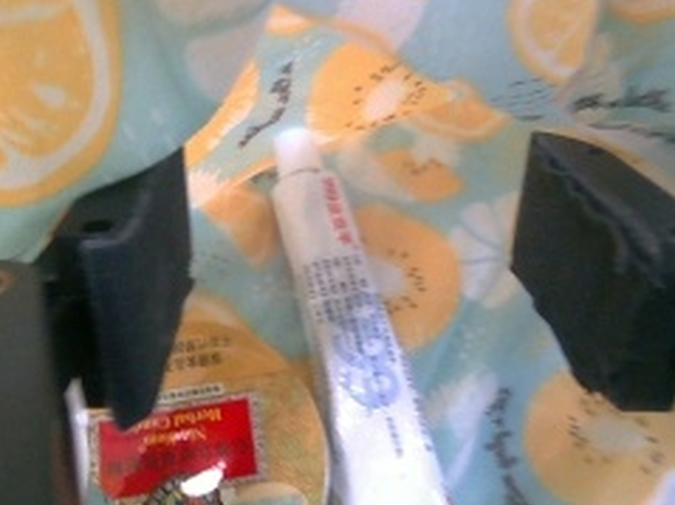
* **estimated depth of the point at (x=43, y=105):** 8.5 centimetres
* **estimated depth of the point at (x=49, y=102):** 8.5 centimetres
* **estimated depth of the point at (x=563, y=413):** 17.8 centimetres
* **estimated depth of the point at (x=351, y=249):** 17.9 centimetres
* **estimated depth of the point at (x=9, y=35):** 8.0 centimetres
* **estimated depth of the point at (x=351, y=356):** 16.8 centimetres
